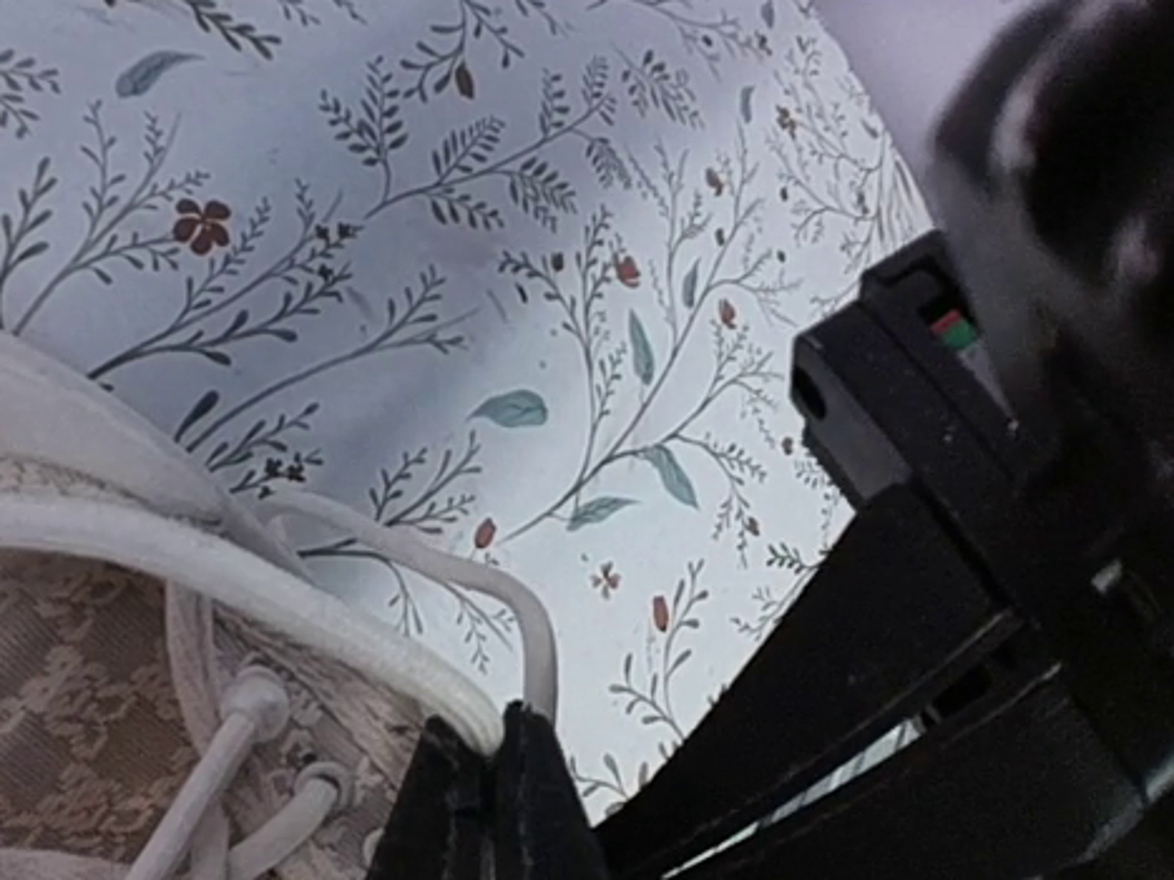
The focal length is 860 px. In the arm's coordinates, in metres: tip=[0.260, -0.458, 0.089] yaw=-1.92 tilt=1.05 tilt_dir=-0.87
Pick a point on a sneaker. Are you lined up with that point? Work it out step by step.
Sneaker: at (31, 685)
Going straight down, the gripper lands at: (346, 729)
Gap right in the picture ≈ -0.044 m
Gap up in the picture ≈ 0.003 m
Picture right, in the arm's axes = (cos(yaw), sin(yaw)) = (cos(-1.92), sin(-1.92)) = (-0.342, -0.940)
Picture up, in the arm's axes = (-sin(yaw), cos(yaw)) = (0.940, -0.342)
Move = gap right × picture right + gap up × picture up = -0.044 × (-0.342, -0.940) + 0.003 × (0.940, -0.342) = (0.018, 0.040) m
Target = tip + move = (0.260, -0.458) + (0.018, 0.040) = (0.278, -0.418) m
Length of the move = √(0.018² + 0.040²) = 0.044 m
Lined up (within 0.02 m)? 0.044 ≥ 0.02, so no
